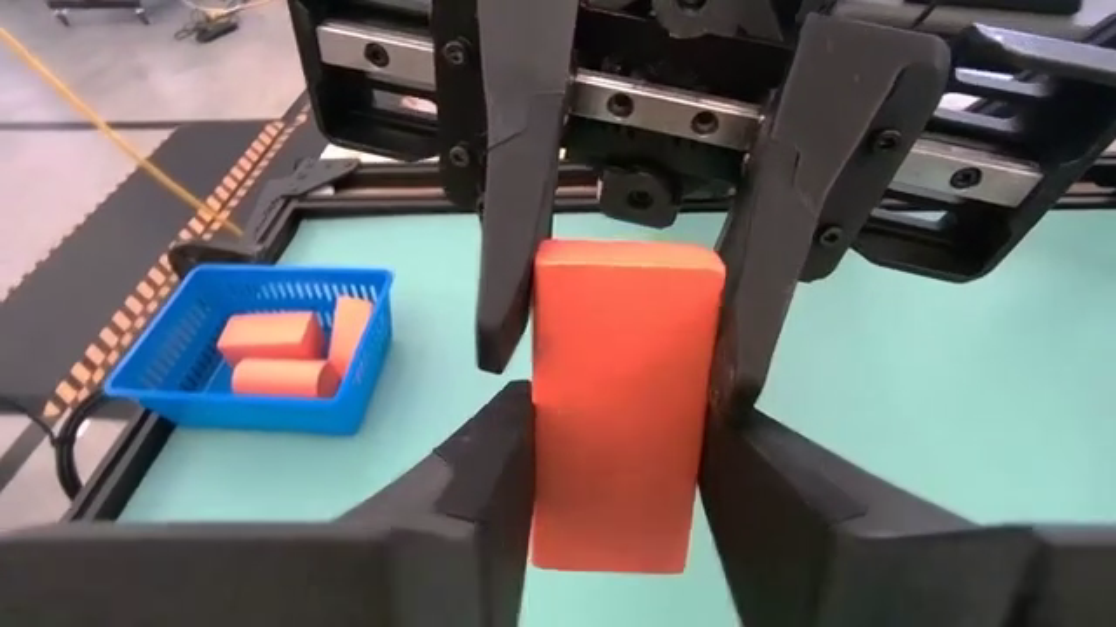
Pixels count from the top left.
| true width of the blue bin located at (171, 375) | 6 in |
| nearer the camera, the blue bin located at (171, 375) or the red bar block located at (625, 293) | The red bar block |
